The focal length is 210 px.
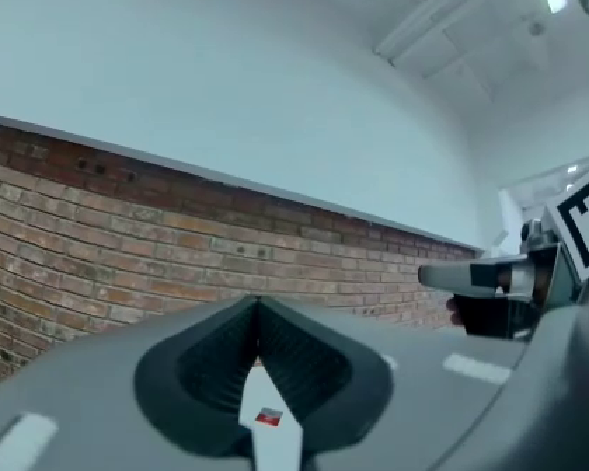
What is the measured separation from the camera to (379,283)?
1132mm

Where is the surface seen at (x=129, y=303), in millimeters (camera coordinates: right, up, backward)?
(-506, -239, -544)

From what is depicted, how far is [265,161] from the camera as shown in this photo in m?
0.666

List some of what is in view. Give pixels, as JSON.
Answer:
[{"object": "red packet", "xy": [269, 414]}]

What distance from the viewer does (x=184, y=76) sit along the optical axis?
517 mm

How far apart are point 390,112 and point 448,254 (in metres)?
1.242

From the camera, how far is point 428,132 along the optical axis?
1401 mm

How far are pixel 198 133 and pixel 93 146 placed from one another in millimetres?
349

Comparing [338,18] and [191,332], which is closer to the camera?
[191,332]

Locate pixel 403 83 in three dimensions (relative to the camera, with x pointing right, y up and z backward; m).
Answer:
(0.890, 1.119, -1.314)

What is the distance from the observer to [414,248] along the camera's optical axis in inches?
52.92

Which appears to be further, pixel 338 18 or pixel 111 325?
pixel 338 18

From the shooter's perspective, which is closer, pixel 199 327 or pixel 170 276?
pixel 199 327

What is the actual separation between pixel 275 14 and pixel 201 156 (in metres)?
0.955

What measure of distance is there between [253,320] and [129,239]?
668mm

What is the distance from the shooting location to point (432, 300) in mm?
1452

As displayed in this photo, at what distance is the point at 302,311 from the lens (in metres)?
0.094

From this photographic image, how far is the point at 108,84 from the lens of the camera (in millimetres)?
386
